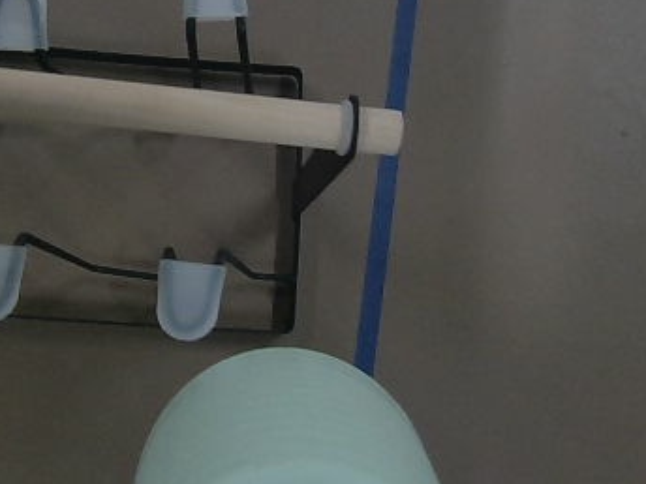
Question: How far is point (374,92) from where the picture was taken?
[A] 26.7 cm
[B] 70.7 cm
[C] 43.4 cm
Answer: [C] 43.4 cm

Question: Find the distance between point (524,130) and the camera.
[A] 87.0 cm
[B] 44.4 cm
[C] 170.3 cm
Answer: [B] 44.4 cm

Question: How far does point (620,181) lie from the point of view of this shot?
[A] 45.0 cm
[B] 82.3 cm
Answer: [A] 45.0 cm

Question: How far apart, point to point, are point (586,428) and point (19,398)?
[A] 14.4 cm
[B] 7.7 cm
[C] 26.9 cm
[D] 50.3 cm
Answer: [C] 26.9 cm

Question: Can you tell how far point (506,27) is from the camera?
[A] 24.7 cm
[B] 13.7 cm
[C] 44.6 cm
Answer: [C] 44.6 cm

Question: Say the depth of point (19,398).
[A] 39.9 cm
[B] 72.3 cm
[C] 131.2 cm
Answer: [A] 39.9 cm

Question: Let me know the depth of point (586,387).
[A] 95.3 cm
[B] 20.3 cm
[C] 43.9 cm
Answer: [C] 43.9 cm

